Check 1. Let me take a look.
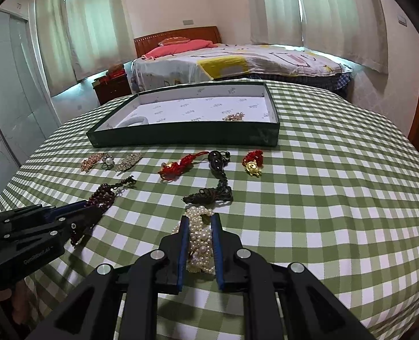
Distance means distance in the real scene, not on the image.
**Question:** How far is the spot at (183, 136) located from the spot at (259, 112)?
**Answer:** 0.158 meters

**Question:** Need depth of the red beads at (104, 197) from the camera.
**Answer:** 0.176 meters

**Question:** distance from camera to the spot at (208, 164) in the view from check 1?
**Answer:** 0.210 meters

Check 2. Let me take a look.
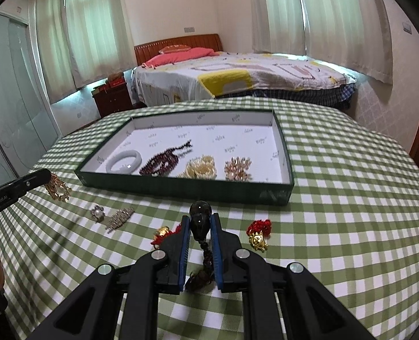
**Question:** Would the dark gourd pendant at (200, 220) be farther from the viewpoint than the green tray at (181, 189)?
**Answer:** No

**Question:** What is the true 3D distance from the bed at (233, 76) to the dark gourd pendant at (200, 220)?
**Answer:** 0.613 meters

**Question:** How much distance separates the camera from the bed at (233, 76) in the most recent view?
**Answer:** 0.585 meters

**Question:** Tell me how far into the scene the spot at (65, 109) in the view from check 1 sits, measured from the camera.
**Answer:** 1.827 meters

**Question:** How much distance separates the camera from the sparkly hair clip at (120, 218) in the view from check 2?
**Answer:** 0.192 meters

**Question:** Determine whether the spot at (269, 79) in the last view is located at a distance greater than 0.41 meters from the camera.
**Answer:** Yes

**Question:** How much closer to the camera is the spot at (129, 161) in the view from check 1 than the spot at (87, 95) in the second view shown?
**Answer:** 1.651 meters

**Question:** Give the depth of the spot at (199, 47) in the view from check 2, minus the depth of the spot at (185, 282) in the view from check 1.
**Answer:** 2.174 meters

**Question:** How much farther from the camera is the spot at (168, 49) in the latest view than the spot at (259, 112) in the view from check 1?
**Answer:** 1.539 meters

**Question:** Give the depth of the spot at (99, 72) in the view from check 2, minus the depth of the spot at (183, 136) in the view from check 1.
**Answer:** 1.528 meters

